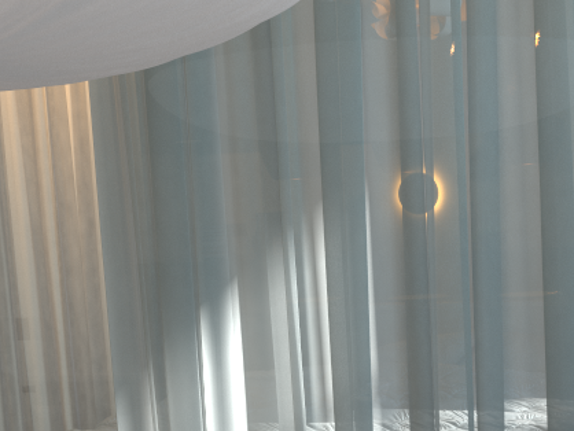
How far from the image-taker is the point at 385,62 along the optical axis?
2.73m

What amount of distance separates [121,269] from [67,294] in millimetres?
170

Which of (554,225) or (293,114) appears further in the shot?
(293,114)

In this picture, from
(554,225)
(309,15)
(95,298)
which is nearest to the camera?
(554,225)

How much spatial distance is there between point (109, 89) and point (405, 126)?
752 millimetres

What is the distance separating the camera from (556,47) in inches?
101

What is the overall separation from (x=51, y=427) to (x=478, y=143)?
1.32m

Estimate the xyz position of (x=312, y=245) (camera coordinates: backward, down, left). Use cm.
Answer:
(-281, 7, -6)

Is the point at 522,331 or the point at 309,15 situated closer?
the point at 522,331

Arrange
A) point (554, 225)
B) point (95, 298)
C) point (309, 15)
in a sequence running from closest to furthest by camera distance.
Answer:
point (554, 225) < point (309, 15) < point (95, 298)

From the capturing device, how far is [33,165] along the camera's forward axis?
10.2 ft

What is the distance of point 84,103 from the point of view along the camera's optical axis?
3051 mm

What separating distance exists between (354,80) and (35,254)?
0.95 meters

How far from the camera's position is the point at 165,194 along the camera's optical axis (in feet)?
9.74

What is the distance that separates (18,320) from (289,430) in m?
0.78

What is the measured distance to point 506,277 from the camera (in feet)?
8.62

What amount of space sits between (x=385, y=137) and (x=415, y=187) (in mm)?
129

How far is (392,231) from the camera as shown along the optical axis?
273 cm

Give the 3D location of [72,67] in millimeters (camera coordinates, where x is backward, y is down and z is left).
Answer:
(-1881, -212, 314)

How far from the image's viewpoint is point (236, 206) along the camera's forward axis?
2.89 metres

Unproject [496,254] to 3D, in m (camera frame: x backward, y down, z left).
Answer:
(-2.63, 0.08, -0.45)

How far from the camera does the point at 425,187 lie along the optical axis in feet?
8.86

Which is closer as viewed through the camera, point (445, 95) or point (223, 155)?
point (445, 95)
